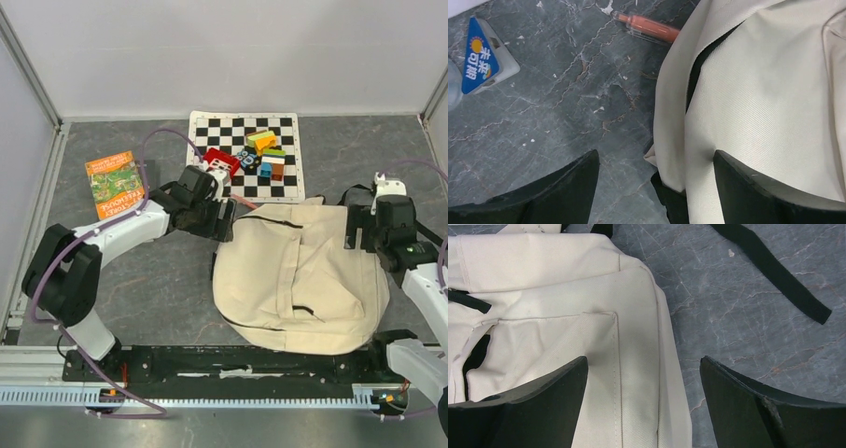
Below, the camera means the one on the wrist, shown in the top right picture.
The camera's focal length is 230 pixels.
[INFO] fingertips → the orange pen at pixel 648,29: 4 inches
